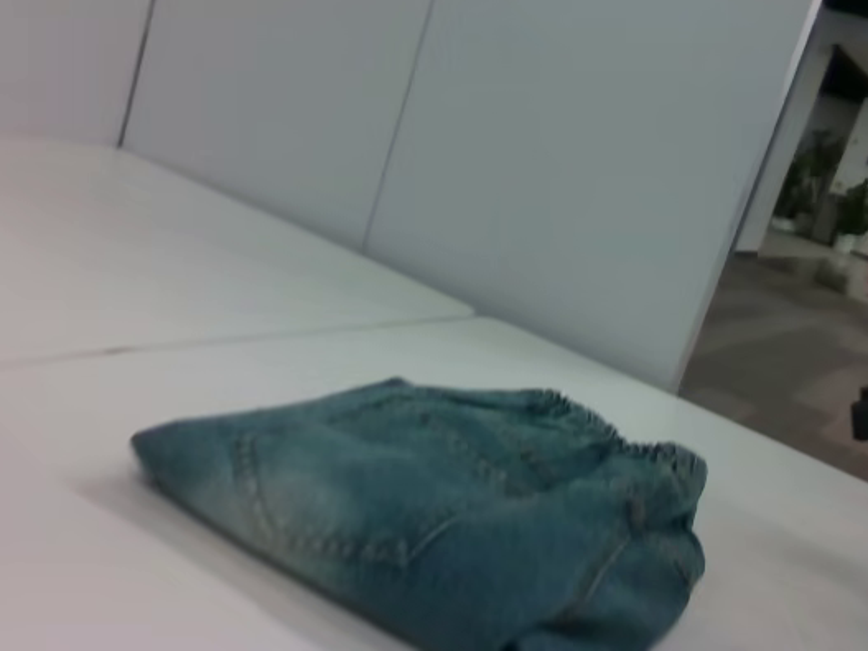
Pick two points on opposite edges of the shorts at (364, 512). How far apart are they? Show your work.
True size ≈ 27.1 cm
Opposite edges: (179, 506), (693, 523)
Size in pixels = √((693 − 179)² + (523 − 506)²) = 514 px
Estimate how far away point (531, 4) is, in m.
1.052
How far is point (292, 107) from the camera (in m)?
1.208
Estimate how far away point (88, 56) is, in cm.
124.6
